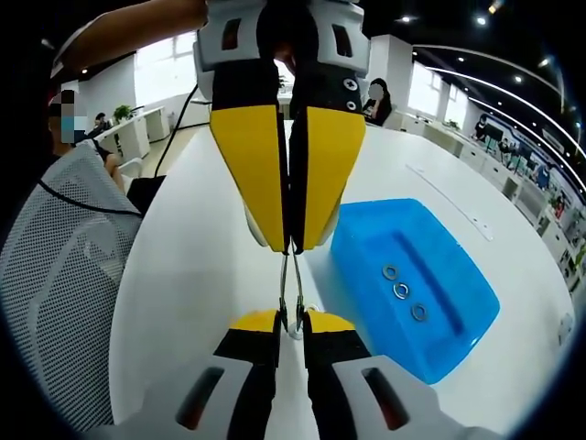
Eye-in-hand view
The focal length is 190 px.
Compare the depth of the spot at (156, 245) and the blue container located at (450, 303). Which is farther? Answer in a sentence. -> For the spot at (156, 245) versus the blue container located at (450, 303), the deeper object is the spot at (156, 245).
